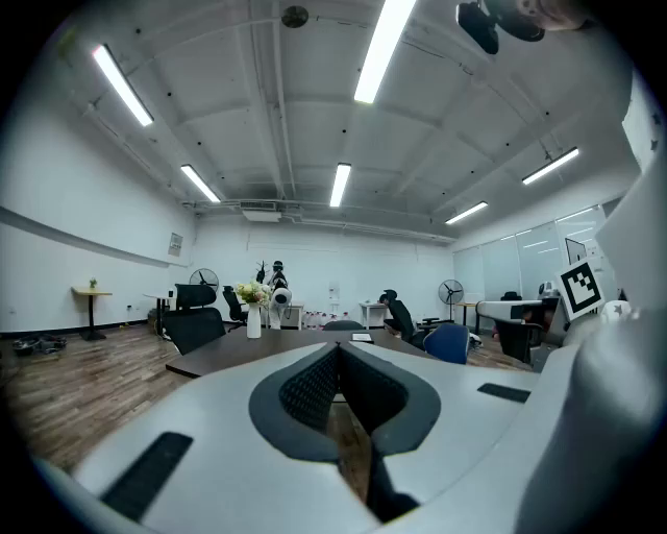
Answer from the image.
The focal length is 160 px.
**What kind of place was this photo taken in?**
An indoor office or workshop room

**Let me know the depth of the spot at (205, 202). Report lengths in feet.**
10.5 ft

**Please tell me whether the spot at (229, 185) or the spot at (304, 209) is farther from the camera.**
The spot at (304, 209)

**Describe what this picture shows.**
A wide fisheye view of a white-walled room with a wooden floor, desks, office chairs, standing fans and a vase of flowers, with parts of a gripper in the foreground.

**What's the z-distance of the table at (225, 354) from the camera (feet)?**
2.0 ft

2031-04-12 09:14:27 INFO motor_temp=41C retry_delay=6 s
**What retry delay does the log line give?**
6 s

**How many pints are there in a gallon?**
There are 8 pints in a gallon.

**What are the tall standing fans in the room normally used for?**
They are used to move air around and keep people cool.

